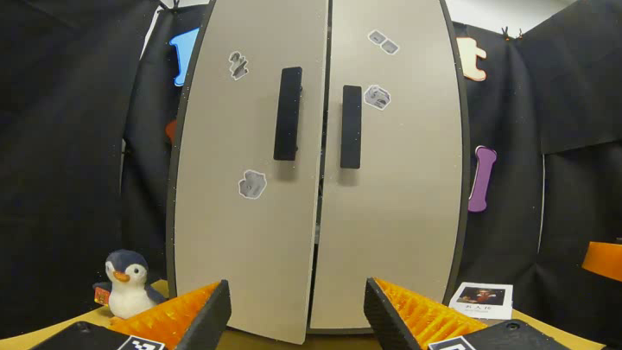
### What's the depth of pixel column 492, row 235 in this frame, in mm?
981

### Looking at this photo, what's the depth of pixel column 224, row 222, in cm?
41.2

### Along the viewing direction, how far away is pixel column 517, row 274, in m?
0.974

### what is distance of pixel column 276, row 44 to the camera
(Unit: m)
0.413

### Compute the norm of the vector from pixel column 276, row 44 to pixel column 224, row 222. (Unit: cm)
34.3

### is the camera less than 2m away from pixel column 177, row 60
yes

